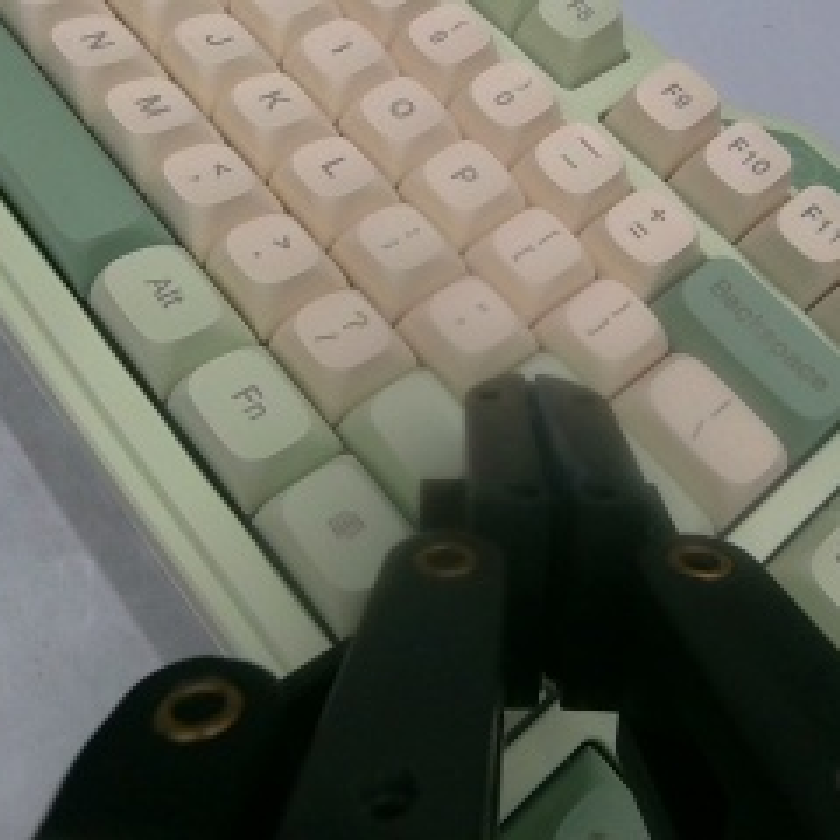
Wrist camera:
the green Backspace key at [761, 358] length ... 3.6 centimeters
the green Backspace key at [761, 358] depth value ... 12.7 centimeters
